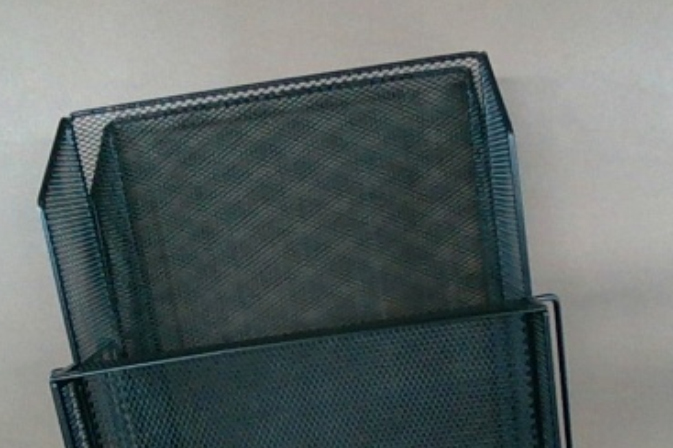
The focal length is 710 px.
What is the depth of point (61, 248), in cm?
37.1
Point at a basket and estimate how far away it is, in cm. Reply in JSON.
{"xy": [305, 403], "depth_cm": 50.5}
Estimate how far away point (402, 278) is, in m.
0.49
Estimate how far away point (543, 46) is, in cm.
46.1
